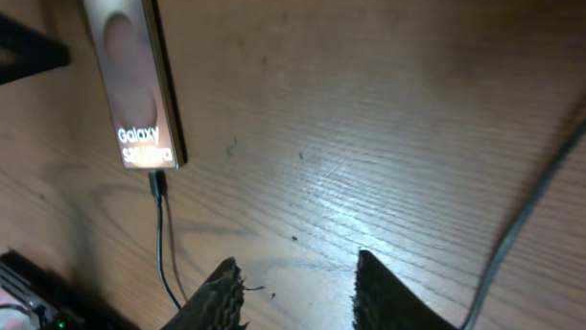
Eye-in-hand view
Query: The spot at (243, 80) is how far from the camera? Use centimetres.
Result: about 22.4 centimetres
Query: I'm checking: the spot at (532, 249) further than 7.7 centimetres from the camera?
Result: yes
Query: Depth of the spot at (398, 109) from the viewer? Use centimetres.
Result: about 18.4 centimetres
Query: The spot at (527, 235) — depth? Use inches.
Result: about 6.7 inches
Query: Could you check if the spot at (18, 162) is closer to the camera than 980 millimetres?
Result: yes
